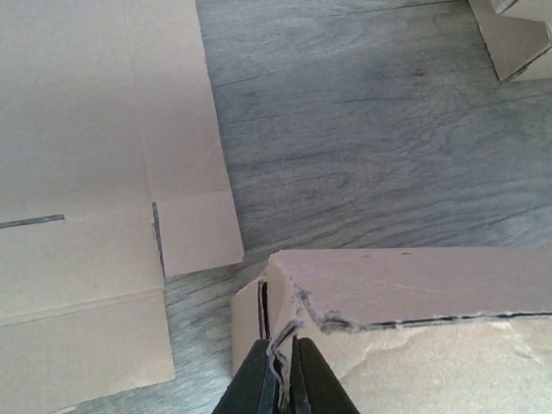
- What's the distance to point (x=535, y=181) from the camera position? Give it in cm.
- 37.1 cm
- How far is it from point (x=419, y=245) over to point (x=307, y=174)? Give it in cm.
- 11.4 cm
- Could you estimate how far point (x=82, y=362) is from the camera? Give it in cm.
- 24.9 cm
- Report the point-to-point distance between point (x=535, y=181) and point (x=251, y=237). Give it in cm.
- 28.7 cm
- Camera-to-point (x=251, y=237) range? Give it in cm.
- 29.8 cm
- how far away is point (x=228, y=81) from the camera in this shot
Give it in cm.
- 32.7 cm
